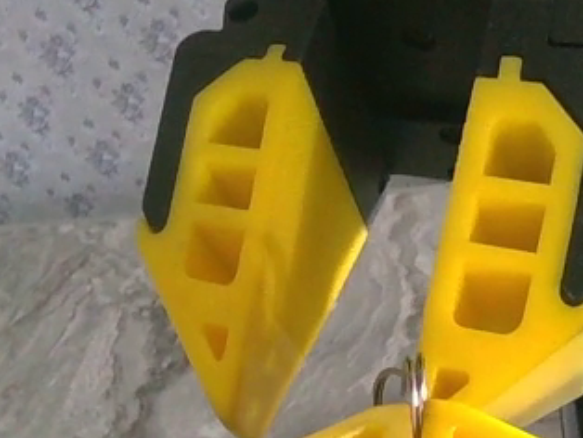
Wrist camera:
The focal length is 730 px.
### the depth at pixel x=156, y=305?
0.682m

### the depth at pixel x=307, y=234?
0.135m

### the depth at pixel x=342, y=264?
0.157m

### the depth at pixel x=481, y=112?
0.114m

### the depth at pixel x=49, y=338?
0.683m

